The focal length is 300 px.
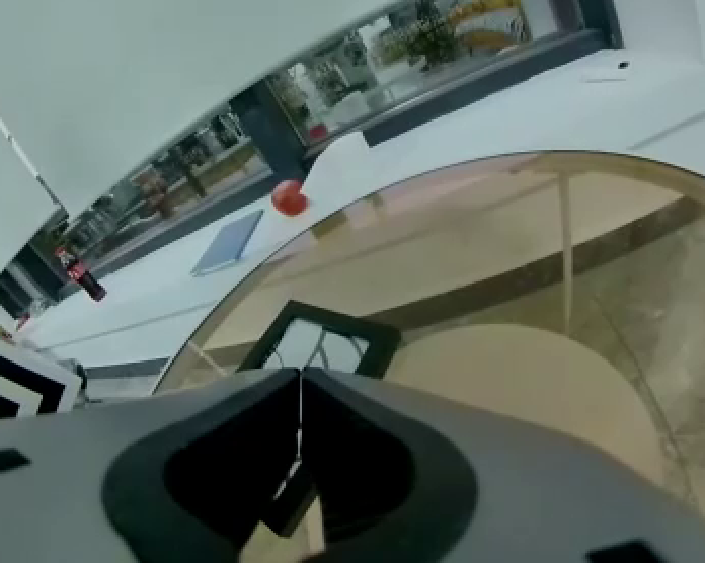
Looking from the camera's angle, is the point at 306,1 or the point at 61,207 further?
the point at 61,207

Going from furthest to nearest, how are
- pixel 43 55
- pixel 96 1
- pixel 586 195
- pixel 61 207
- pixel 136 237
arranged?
pixel 136 237 > pixel 61 207 > pixel 43 55 > pixel 96 1 > pixel 586 195

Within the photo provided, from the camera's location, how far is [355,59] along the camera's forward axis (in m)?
0.867

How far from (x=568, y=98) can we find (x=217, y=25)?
28.66 inches

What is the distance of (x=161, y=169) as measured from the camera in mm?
952

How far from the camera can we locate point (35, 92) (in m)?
0.498

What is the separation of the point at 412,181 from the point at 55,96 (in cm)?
99.2

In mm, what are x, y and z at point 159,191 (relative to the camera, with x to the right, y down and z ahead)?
(-772, -343, 1037)

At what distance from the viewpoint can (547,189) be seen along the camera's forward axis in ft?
1.060

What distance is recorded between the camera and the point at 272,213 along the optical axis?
28.48 inches

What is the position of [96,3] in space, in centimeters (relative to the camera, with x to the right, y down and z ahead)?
(-58.5, -63.1, 37.3)

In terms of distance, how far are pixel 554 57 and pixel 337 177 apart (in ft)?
2.042

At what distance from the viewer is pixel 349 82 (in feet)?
3.010

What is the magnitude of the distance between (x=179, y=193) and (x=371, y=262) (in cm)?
96.3

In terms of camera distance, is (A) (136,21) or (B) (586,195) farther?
(A) (136,21)

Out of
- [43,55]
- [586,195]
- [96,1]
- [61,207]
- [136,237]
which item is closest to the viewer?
[586,195]

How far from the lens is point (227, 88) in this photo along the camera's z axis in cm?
55.0

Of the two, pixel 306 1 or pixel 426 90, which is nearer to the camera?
pixel 306 1

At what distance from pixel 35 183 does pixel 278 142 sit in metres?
0.963

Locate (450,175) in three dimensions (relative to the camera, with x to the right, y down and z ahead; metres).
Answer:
(0.130, -0.134, 0.378)

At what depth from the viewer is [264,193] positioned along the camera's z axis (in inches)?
32.98

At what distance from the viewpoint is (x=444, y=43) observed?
0.865m

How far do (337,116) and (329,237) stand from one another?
69.2 centimetres
